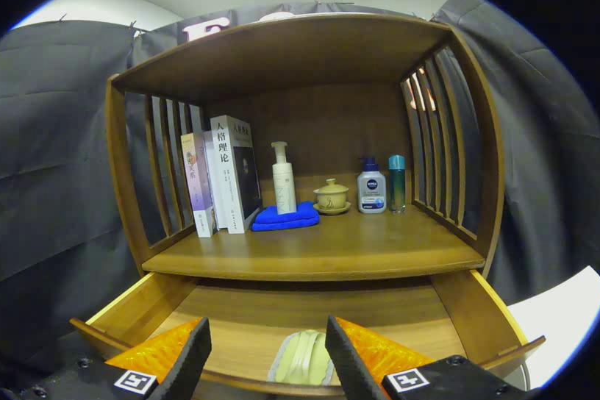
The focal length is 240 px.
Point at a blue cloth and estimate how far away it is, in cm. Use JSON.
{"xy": [304, 218], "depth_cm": 46.6}
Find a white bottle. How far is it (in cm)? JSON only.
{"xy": [284, 184], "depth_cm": 50.9}
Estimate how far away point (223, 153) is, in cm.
43.3
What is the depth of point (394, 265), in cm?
26.8
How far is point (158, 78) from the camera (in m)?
0.32
